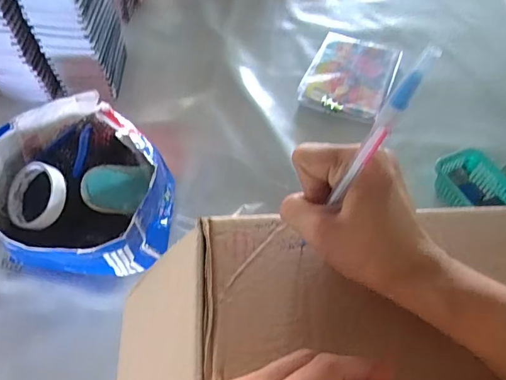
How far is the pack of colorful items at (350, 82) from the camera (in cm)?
84.1
